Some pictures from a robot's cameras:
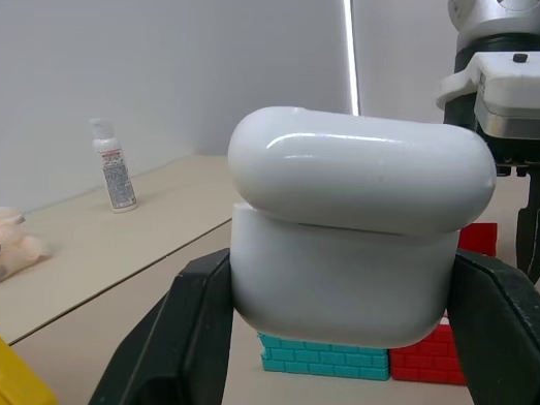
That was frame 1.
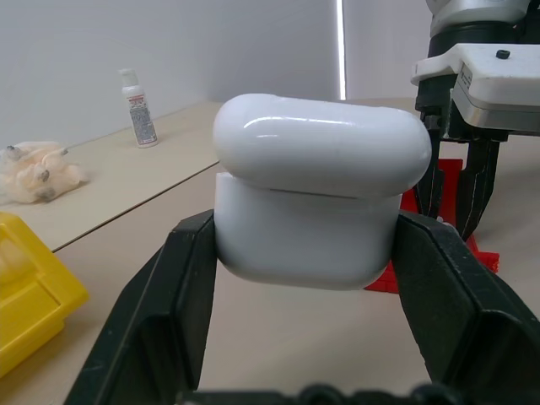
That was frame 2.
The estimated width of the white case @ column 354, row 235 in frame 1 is 1.9 inches.
